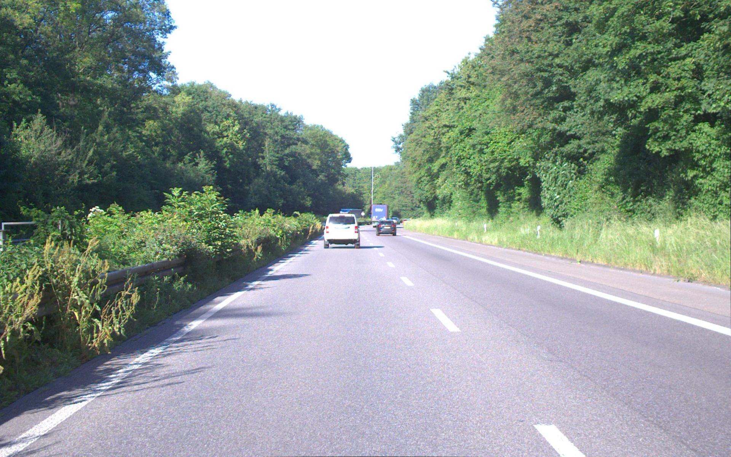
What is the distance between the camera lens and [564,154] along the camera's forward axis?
210 ft

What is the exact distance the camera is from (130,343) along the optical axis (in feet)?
51.1

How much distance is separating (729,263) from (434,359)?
16.2m

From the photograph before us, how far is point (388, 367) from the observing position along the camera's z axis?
1379cm

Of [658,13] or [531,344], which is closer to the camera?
[531,344]

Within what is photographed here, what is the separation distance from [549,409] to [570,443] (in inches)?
62.0

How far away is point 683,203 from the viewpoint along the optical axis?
48320mm

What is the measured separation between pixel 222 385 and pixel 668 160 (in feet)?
135

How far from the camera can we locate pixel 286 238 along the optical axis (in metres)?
50.0

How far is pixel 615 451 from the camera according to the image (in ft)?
29.1

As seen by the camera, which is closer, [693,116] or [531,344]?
[531,344]

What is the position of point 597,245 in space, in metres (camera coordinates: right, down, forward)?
(8.24, 0.76, 45.86)

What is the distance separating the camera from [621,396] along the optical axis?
463 inches

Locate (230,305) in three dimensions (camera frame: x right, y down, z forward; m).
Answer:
(-2.37, 1.46, 23.40)

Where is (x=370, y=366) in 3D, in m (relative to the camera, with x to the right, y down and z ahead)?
(0.08, 1.51, 13.86)

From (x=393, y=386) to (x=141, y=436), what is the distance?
3.50 metres

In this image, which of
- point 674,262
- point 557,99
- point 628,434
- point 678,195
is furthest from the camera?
point 557,99

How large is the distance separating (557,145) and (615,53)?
2437cm

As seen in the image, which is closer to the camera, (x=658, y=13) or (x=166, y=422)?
(x=166, y=422)

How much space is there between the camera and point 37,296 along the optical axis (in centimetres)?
1170

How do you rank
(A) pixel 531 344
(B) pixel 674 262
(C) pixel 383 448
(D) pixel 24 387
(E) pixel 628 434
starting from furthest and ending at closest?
(B) pixel 674 262 → (A) pixel 531 344 → (D) pixel 24 387 → (E) pixel 628 434 → (C) pixel 383 448

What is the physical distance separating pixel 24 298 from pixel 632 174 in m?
43.6

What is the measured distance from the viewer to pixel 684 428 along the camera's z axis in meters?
9.80
